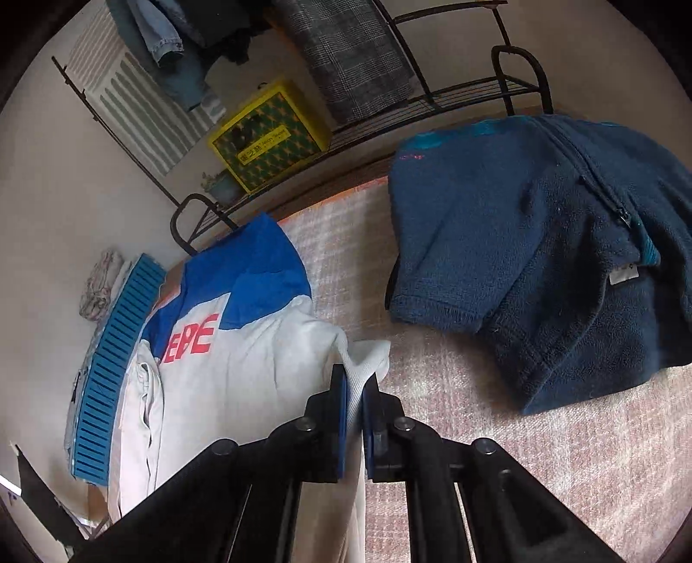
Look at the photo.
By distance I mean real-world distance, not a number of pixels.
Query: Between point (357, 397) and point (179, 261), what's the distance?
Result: They're about 2184 mm apart.
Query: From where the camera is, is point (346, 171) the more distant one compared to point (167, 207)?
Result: No.
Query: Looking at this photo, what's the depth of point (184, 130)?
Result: That's 669 mm.
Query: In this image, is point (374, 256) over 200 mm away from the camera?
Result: Yes.
